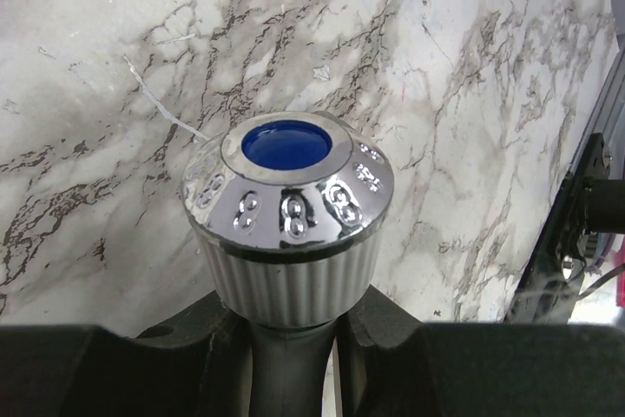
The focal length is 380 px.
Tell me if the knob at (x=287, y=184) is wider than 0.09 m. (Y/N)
N.

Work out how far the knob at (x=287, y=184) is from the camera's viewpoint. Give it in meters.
It's roughly 0.057 m from the lens.

